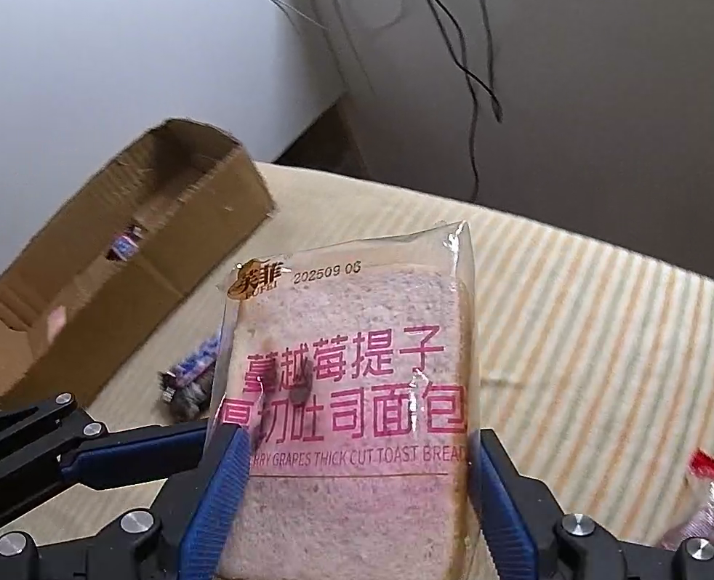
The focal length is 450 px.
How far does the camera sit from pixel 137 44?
1.328 ft

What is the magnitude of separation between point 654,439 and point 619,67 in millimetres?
418

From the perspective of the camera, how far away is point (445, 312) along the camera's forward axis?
0.364ft

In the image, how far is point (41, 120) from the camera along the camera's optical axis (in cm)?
35.1

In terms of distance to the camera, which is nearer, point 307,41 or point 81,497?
point 81,497

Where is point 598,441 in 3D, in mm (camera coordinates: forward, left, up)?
(171, -108, -66)

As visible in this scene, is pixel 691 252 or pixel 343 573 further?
pixel 691 252

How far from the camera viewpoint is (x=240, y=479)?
105mm

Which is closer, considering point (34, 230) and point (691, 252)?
point (34, 230)

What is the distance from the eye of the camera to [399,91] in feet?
2.062

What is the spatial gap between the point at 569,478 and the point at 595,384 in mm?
47

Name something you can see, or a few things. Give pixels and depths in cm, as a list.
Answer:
- striped cloth (604, 336): 19.9 cm
- open cardboard box (110, 285): 25.0 cm

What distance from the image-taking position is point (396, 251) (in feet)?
0.416

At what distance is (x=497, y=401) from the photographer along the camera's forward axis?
19.9cm

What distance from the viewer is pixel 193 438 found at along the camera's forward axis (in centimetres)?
12.4

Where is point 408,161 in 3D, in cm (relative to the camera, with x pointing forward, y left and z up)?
(73.8, -8.7, 21.9)

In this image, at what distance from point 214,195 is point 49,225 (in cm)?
20.1

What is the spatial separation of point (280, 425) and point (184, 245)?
0.201 meters
